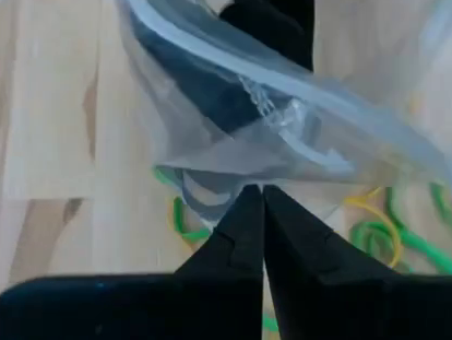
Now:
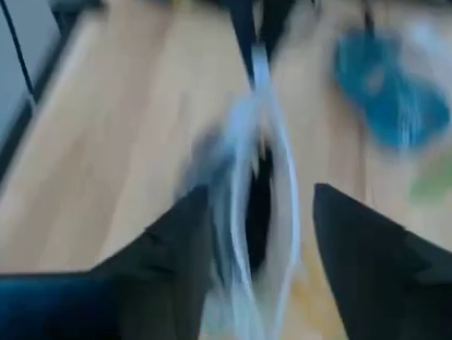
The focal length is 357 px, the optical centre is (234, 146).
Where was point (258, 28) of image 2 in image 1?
moved
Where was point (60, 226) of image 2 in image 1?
out of view
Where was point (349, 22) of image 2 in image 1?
out of view
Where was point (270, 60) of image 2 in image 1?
moved
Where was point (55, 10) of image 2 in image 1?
out of view
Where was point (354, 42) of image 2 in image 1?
out of view
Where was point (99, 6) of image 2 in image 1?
out of view
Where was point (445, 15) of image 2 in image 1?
out of view
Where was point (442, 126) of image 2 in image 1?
out of view
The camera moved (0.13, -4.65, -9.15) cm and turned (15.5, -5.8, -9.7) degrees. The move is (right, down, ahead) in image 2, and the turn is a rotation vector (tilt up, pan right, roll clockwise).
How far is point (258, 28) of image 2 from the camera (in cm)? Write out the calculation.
In image 1: it moved, so can't triangulate
Depth ≈ 19.5 cm
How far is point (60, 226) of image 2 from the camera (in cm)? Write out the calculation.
In image 1: out of view, so can't triangulate
Depth ≈ 28.3 cm
